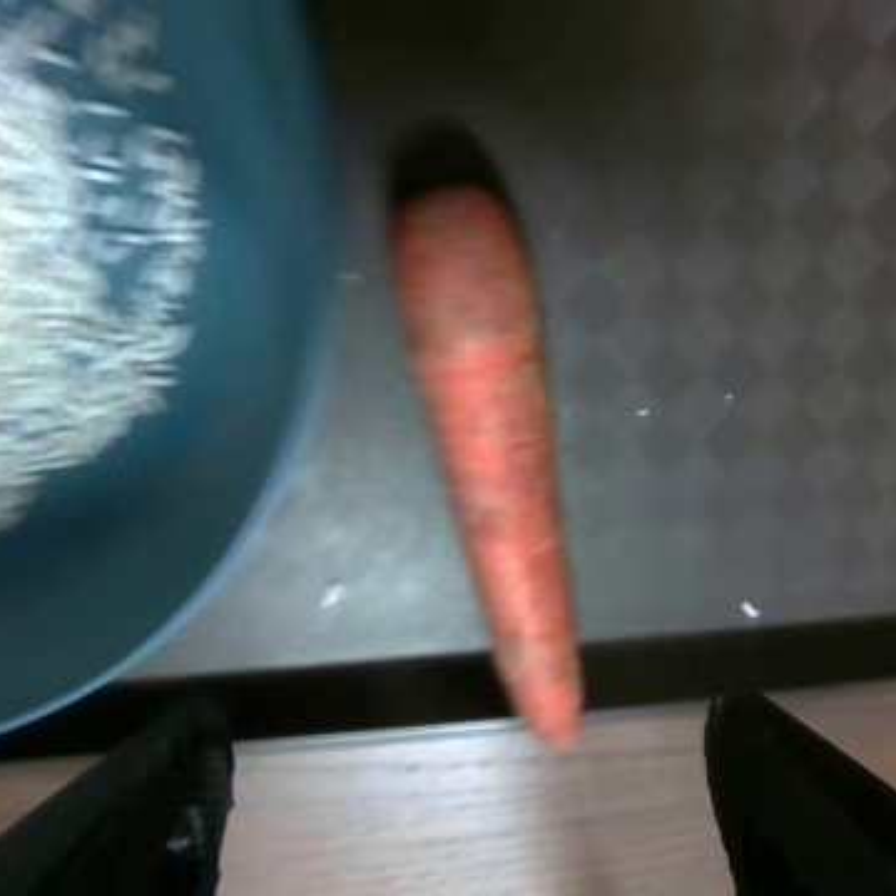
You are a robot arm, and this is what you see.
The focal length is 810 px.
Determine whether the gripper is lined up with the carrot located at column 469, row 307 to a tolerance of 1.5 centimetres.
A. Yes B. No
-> B
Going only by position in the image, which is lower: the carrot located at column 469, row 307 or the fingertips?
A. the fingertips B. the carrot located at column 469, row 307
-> A
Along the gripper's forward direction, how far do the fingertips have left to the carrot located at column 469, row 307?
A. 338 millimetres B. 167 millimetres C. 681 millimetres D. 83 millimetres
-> D
